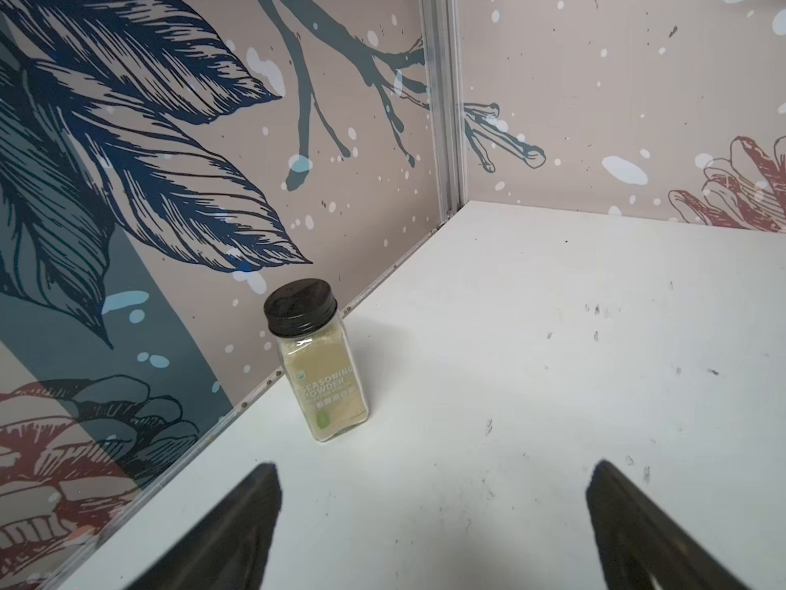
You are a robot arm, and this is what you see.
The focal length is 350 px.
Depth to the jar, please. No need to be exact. ~22 cm
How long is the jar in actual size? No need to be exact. ~11 cm
